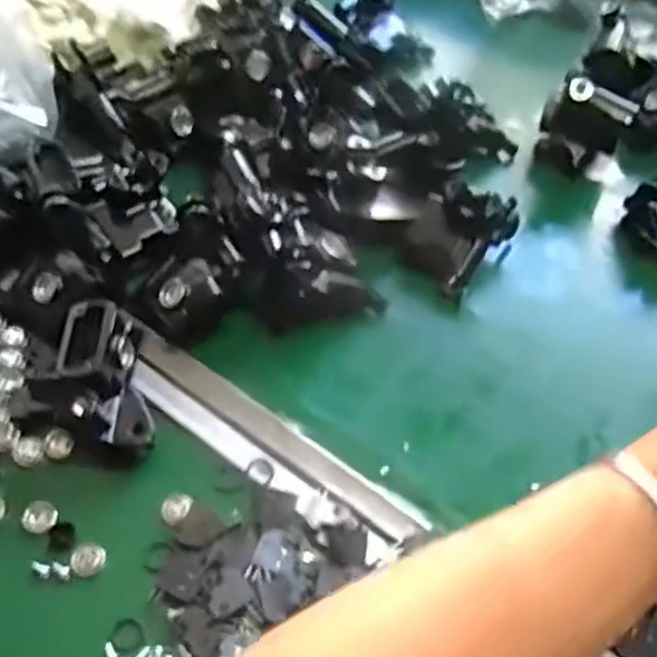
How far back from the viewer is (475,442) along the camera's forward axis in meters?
0.458

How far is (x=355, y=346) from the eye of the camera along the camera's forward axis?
518 millimetres

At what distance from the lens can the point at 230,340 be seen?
1.687 ft

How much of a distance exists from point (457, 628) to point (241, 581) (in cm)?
20.0

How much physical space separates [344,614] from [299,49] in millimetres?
521

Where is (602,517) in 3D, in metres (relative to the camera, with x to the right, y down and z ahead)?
(0.088, 0.060, 0.223)

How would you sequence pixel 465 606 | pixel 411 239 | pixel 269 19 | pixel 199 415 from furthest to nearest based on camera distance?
1. pixel 269 19
2. pixel 411 239
3. pixel 199 415
4. pixel 465 606

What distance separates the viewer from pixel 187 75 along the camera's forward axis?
1.943 ft

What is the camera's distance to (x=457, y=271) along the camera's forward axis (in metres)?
0.526

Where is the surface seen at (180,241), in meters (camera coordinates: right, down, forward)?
(-0.098, -0.056, 0.497)

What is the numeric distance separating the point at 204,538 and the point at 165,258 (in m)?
0.194

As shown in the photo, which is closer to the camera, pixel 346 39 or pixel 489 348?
pixel 489 348

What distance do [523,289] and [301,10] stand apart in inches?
12.20

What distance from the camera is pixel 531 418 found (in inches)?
18.31

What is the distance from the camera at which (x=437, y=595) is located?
227mm

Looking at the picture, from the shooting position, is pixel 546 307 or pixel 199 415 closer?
pixel 199 415

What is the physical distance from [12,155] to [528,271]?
39.0 cm

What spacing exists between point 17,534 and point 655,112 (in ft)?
1.953

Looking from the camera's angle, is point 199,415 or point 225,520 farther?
point 199,415

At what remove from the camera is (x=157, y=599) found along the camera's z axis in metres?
0.400

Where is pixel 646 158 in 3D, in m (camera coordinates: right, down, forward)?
(0.291, -0.153, 0.664)

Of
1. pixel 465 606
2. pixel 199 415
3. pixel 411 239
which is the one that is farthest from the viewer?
pixel 411 239

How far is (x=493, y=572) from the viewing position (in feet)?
0.742
